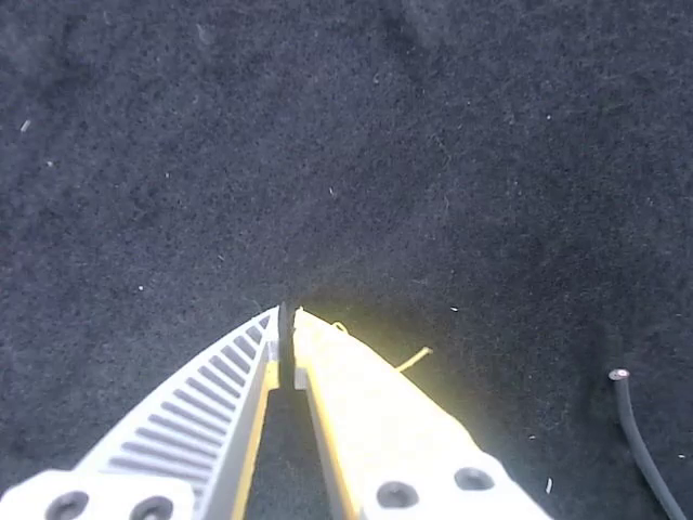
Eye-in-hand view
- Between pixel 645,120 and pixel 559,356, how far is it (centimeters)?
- Just about 7.1 centimeters.
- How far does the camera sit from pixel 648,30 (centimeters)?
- It's about 13.7 centimeters away.
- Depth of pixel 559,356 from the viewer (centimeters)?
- Somewhere near 14.3 centimeters.
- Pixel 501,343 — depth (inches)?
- About 5.6 inches from the camera.
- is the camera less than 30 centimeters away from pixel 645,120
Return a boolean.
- True
